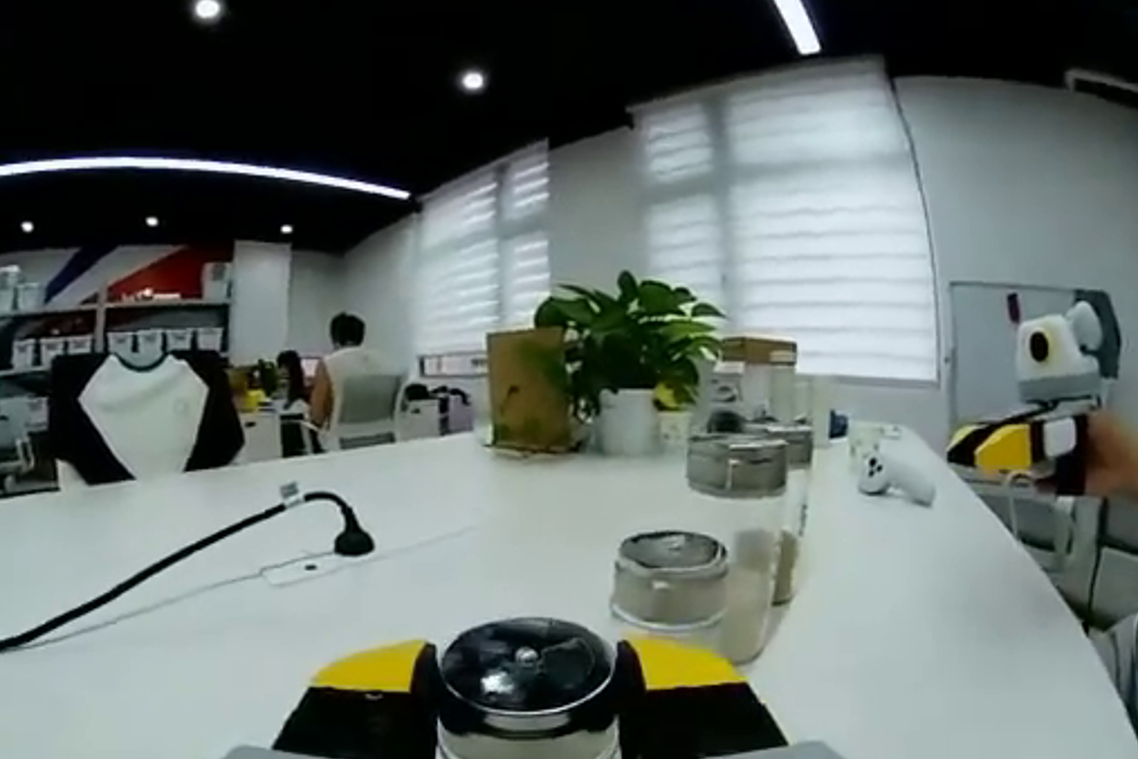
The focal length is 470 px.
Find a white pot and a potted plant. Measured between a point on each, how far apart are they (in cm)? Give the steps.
White pot: pixel (629, 409), depth ≈ 87.8 cm
Potted plant: pixel (638, 340), depth ≈ 86.8 cm
Difference across the image ≈ 13.3 cm
Depth difference = 87.8 − 86.8 = 1.0 cm
Straight-line distance = √(difference across the image² + depth difference²) = √(13.3² + 1.0²) = 13.3 cm
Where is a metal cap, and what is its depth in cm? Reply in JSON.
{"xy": [728, 465], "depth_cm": 21.0}
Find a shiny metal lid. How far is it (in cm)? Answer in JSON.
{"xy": [508, 668], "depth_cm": 9.1}
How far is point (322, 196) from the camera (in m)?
4.08
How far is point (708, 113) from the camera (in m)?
2.17
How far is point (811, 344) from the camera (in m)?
2.04
